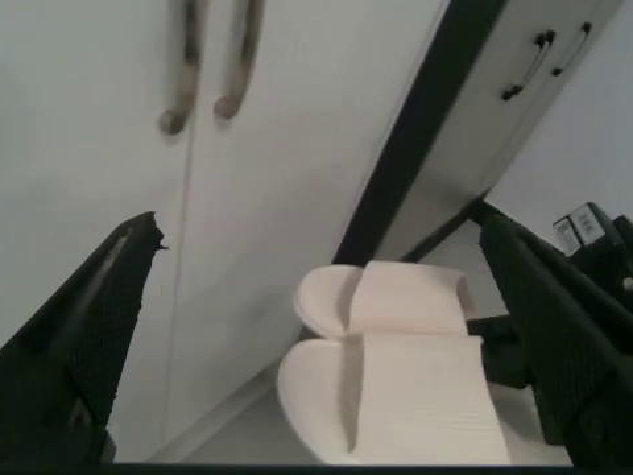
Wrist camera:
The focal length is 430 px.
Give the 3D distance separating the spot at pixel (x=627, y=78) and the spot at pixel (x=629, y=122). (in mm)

93 mm

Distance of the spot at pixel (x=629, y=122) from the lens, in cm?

100.0 cm

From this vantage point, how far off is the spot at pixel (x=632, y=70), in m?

0.965 m

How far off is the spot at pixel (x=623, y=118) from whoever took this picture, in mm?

1003 mm

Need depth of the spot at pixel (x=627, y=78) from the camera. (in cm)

97.6 cm

